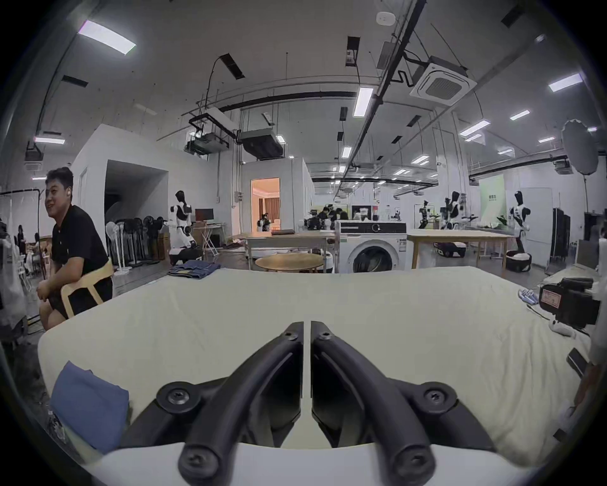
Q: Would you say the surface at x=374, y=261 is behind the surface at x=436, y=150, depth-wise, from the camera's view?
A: No
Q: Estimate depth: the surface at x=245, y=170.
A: 20.6 feet
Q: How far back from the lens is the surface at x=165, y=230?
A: 12.9 feet
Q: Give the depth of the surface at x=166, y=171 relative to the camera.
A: 12.1 feet
